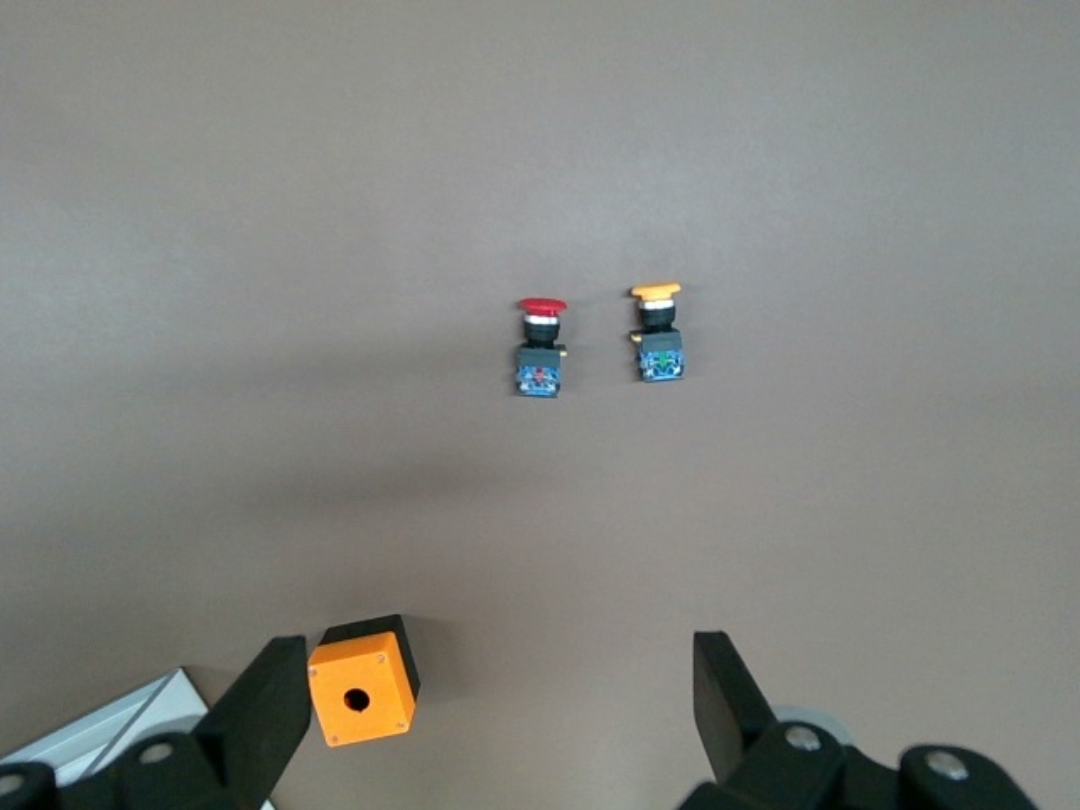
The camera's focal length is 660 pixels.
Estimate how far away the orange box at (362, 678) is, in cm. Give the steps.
True span ≈ 9.5 cm
Endpoints: (352, 625), (375, 737)
Apparent span = √((375 - 352)² + (737 - 625)²) = 114 px
Depth = focal length × true span / apparent span = 660 × 9.5 / 114 = 55.0 cm
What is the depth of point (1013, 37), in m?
0.50
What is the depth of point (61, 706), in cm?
60.4
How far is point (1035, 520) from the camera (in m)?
0.58
